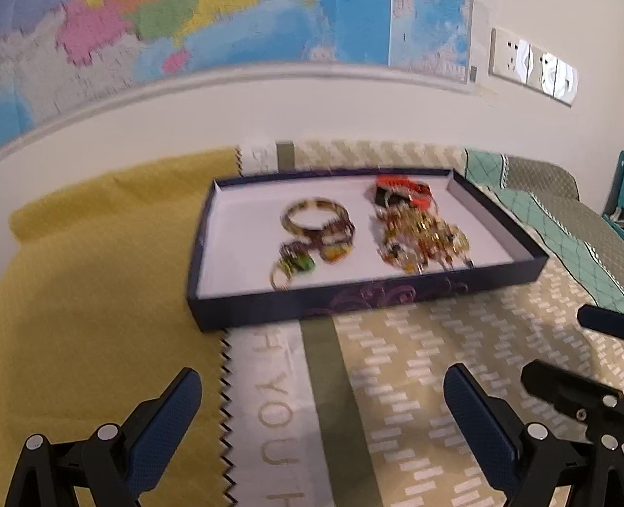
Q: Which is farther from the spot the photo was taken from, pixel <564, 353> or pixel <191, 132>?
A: pixel <191, 132>
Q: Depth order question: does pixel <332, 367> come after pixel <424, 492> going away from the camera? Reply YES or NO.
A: YES.
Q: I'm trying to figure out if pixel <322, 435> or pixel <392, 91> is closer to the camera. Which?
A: pixel <322, 435>
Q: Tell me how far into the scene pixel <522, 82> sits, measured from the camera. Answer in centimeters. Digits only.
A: 36.3
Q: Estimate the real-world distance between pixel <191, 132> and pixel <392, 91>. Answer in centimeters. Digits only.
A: 28.1
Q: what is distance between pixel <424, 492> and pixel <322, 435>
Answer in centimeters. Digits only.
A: 6.2
